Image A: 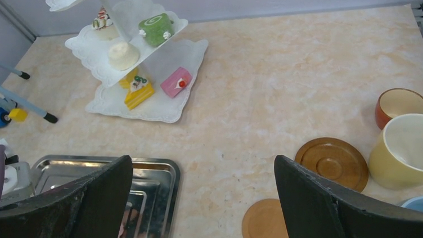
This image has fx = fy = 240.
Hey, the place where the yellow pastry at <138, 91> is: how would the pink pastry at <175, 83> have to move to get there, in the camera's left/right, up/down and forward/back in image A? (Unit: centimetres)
8.5 left / 1.6 down / 1.2 forward

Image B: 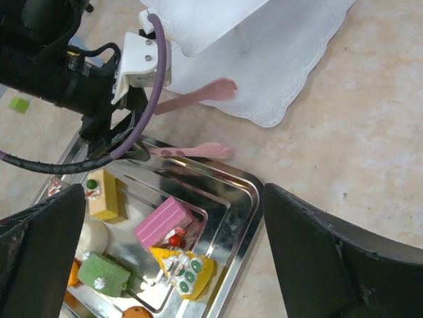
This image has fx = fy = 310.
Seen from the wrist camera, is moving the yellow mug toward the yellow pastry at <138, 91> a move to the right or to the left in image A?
left

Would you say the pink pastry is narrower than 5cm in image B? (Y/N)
Y

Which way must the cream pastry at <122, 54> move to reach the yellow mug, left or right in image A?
right

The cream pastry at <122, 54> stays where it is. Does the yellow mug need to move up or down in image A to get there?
up

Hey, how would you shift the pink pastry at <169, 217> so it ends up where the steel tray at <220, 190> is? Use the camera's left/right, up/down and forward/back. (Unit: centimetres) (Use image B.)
6.3 right / 3.0 up / 1.8 forward

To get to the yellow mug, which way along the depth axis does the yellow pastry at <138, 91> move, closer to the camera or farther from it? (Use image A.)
closer

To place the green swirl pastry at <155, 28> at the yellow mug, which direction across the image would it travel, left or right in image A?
right

